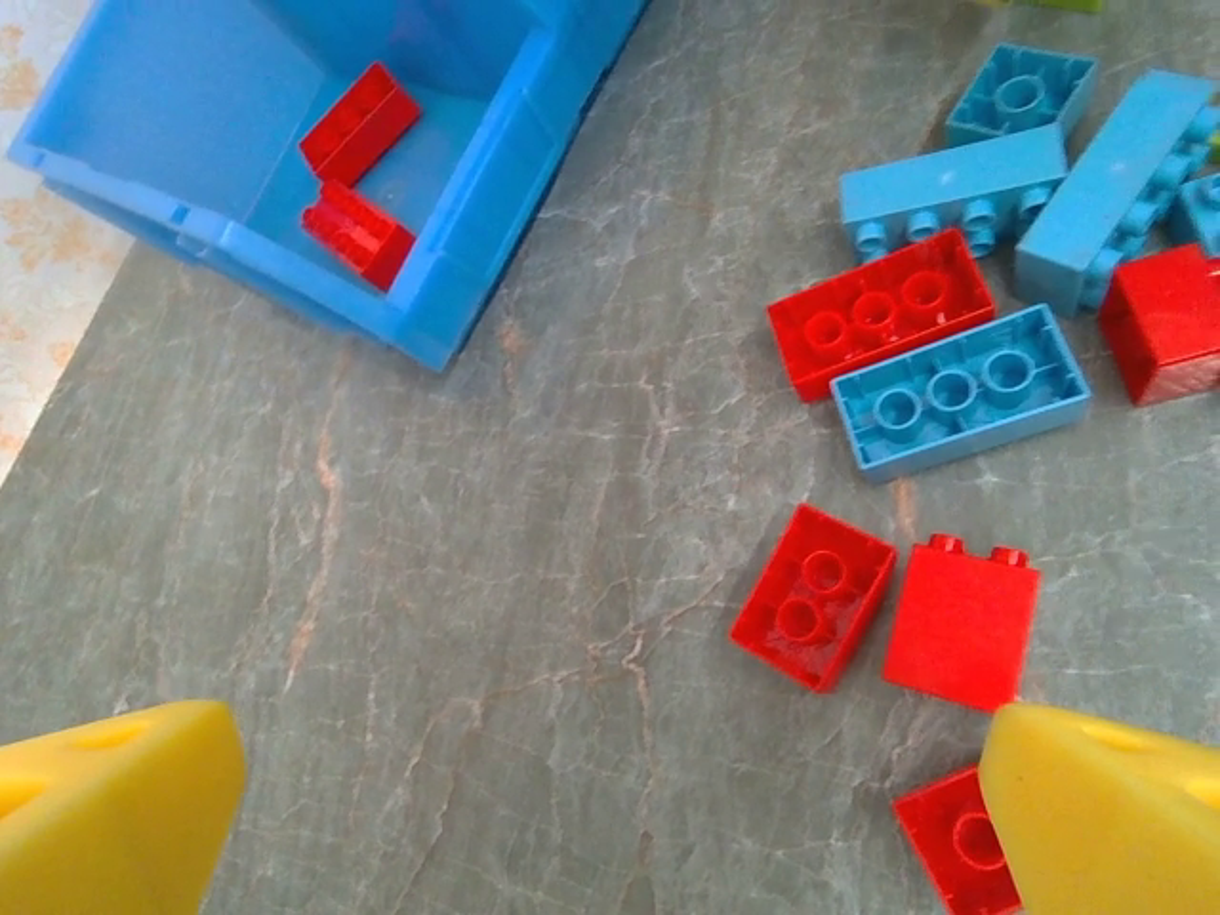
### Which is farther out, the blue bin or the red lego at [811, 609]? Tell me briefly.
The blue bin.

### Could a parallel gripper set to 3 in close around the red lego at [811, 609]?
yes

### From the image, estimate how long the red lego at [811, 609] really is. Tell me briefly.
close to 1.9 in

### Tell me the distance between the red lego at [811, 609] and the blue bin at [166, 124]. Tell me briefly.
Around 16.1 in, point to point.

